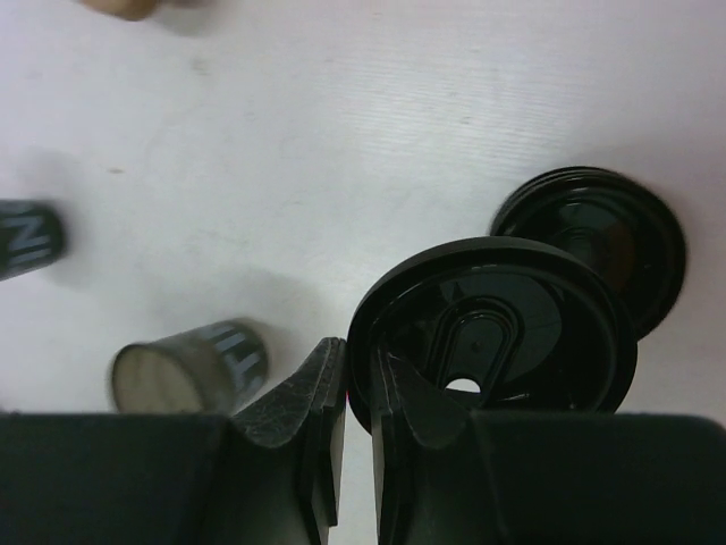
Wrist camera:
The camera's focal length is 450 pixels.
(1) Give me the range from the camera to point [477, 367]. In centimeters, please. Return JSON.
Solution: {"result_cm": 15}
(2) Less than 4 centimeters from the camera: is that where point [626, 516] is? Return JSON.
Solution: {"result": true}
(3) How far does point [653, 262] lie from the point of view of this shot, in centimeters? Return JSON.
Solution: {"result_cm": 21}
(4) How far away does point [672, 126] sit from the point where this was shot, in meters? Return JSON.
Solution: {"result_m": 0.22}
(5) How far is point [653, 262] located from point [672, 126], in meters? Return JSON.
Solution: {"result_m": 0.07}
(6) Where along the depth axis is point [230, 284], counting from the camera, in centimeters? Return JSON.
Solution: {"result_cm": 36}
